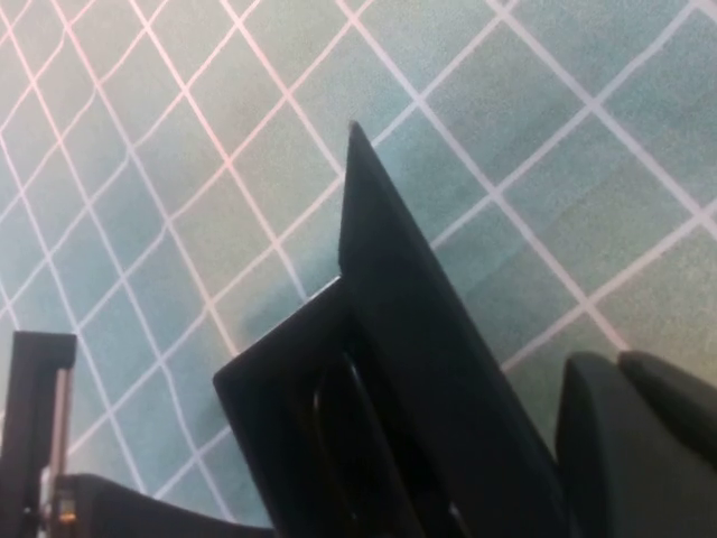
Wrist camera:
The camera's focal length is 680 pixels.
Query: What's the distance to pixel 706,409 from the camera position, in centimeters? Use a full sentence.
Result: The range from the camera to pixel 706,409 is 9.5 cm.
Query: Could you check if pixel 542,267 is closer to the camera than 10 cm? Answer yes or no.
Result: No.
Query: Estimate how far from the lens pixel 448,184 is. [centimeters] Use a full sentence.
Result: The camera sees pixel 448,184 at a depth of 27.5 cm.
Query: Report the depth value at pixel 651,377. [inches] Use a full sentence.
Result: The range from the camera to pixel 651,377 is 4.2 in.
